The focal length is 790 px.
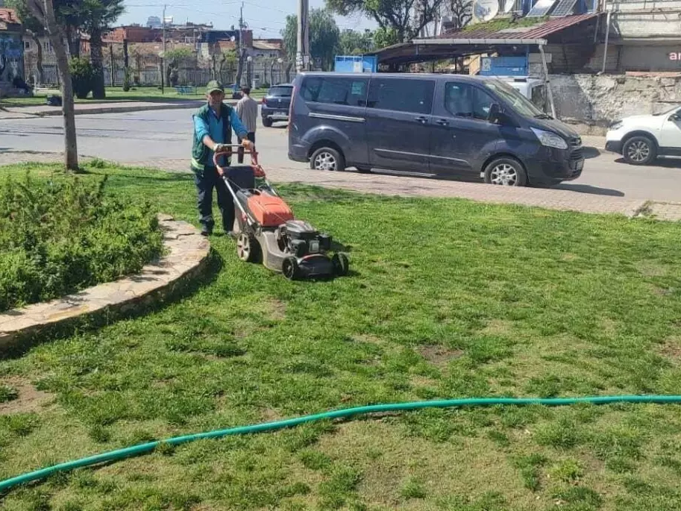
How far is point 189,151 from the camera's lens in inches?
724

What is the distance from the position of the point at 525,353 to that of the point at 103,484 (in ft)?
9.40

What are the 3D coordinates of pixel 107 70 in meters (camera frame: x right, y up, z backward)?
(-20.25, 16.10, -68.07)

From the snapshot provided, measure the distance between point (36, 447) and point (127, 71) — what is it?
179 feet

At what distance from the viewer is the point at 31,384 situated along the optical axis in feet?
14.2

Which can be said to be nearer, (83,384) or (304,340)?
(83,384)

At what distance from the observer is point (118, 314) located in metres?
5.33

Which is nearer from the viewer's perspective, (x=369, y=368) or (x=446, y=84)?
(x=369, y=368)

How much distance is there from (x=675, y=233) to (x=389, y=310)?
5.05 metres

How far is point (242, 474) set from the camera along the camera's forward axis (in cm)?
353

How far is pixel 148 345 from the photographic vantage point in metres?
4.93

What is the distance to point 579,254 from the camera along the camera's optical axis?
8040 mm

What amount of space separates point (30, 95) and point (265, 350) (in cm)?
4267

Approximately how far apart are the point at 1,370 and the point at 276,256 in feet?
8.50

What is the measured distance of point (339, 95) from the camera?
46.6 feet

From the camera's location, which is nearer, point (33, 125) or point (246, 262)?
point (246, 262)

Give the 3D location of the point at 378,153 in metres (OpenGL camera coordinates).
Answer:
(0.66, 1.79, -13.90)

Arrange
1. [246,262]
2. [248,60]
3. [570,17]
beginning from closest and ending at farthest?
[246,262] → [570,17] → [248,60]

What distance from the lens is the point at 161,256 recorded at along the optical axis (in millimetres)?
6524

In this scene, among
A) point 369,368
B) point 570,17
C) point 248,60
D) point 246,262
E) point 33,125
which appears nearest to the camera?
point 369,368

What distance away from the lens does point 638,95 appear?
81.9ft

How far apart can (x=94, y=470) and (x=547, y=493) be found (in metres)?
2.01

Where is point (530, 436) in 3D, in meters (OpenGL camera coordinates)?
(0.96, -0.91, -4.03)
